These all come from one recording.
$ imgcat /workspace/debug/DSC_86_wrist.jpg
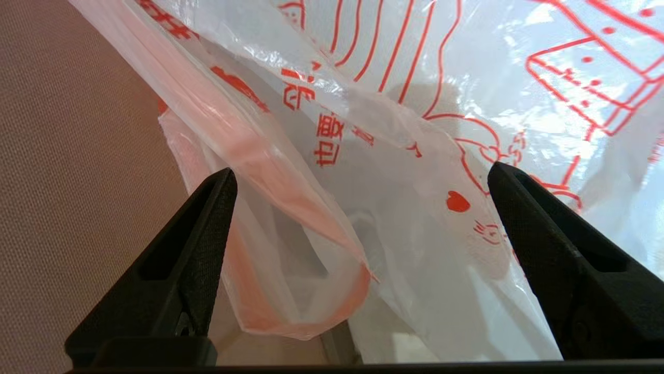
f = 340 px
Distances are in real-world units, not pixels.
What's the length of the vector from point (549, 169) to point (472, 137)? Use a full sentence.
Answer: From point (549, 169) to point (472, 137) it is 5.2 cm.
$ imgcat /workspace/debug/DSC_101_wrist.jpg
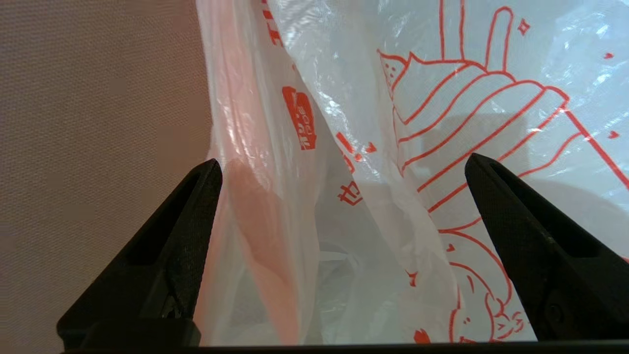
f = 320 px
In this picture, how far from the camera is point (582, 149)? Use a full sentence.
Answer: Point (582, 149) appears at a camera distance of 20.5 cm.
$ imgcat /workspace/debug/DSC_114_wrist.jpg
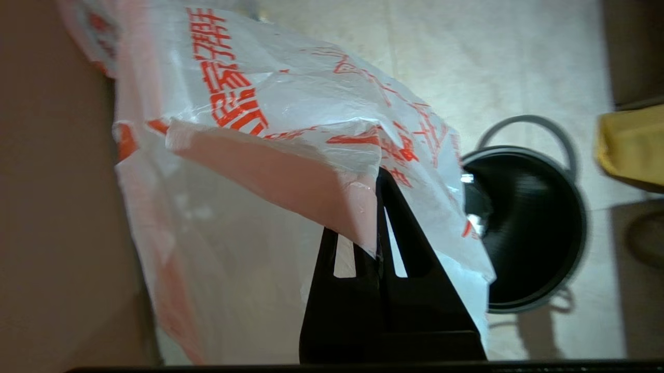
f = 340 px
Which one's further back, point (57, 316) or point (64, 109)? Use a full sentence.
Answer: Measured from the camera, the farther of point (57, 316) and point (64, 109) is point (64, 109).
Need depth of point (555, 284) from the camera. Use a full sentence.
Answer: Along the camera's viewing axis, point (555, 284) is 52.2 cm out.
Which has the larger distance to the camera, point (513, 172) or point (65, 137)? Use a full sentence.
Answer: From the camera's viewpoint, the farther of point (513, 172) and point (65, 137) is point (513, 172).
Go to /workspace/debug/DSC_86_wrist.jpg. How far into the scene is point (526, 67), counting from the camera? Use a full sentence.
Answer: In camera coordinates, point (526, 67) has a depth of 21.8 cm.
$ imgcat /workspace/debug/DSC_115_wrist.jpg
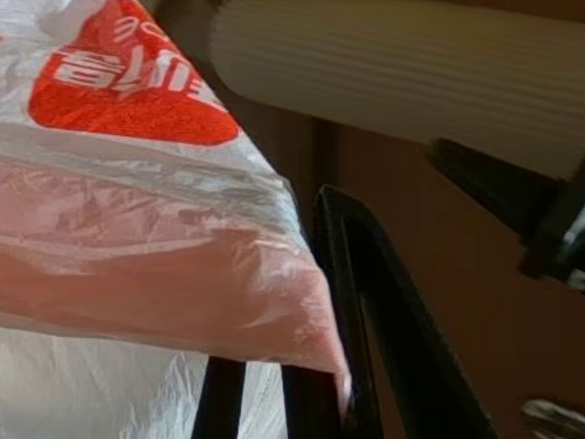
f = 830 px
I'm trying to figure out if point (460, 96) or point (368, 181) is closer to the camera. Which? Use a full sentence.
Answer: Depth-wise, of point (460, 96) and point (368, 181), the nearer is point (460, 96).
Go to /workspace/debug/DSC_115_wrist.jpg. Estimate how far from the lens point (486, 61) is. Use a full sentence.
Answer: Measured from the camera, point (486, 61) is 76.2 cm away.
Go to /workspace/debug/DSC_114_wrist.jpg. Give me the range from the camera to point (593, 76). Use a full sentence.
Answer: The depth at point (593, 76) is 80.2 cm.
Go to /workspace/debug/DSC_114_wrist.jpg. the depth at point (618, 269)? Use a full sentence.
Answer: The z-distance from the camera to point (618, 269) is 78.5 cm.
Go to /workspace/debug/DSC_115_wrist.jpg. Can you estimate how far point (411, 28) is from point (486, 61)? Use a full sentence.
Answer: Taking depth into account, point (486, 61) and point (411, 28) are 8.8 cm apart.
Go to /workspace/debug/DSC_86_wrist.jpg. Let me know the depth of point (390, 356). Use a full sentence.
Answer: The distance between the camera and point (390, 356) comes out to 36.8 cm.
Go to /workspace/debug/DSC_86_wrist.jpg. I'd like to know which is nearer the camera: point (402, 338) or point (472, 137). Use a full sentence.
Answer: Point (402, 338) and point (472, 137) differ in depth, and the closer of them is point (472, 137).
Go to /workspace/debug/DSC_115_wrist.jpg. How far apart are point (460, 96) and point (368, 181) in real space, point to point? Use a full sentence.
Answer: Point (368, 181) lies at a distance from point (460, 96) of about 56.9 cm.
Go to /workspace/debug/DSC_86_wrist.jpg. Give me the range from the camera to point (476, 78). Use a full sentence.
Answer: The range from the camera to point (476, 78) is 22.7 cm.
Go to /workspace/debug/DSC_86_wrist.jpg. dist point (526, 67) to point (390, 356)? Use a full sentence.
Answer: Between point (526, 67) and point (390, 356), the distance is 30.8 cm.
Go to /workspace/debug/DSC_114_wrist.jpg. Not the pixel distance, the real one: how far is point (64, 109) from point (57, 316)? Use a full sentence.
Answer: Going straight from point (64, 109) to point (57, 316) covers 31.7 cm.
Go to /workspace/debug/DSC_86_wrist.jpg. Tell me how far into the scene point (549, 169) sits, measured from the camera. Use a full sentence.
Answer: Point (549, 169) lies at roughly 21.7 cm from the camera.
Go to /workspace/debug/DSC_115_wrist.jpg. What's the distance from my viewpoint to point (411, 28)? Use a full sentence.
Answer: The distance from the camera to point (411, 28) is 81.1 cm.
